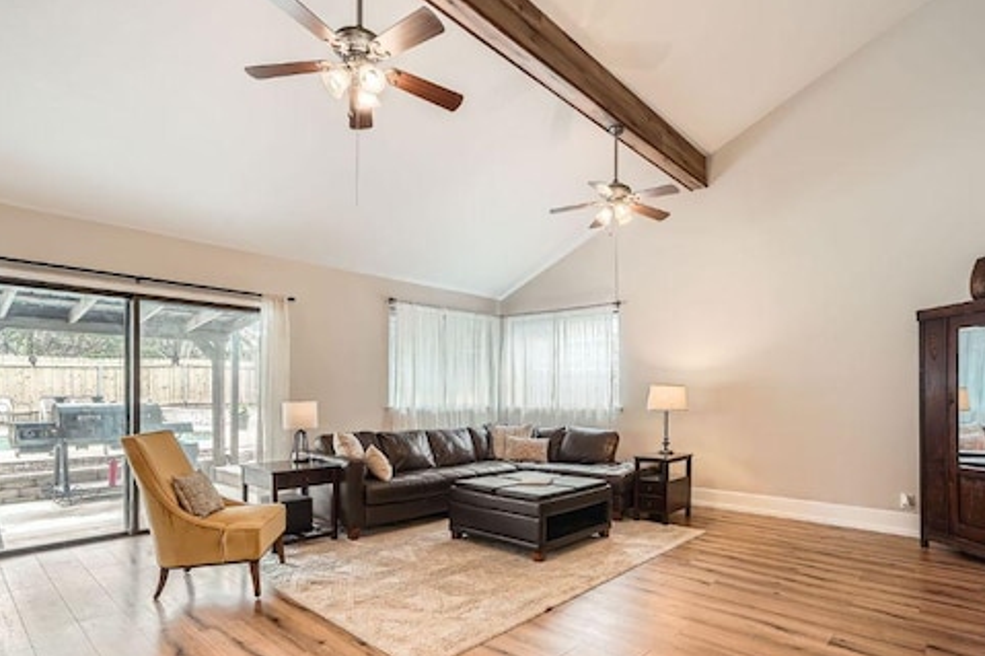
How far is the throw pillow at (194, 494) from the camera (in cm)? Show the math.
Opposite edges: (185, 473), (207, 517)
Actual size ≈ 31.5 cm
Size in pixels = √((207 − 185)² + (517 − 473)²) = 49 px
Focal length ≈ 550 px
Distance = focal length × actual size ÷ size in pixels = 550 × 31.5 ÷ 49 = 353.6 cm
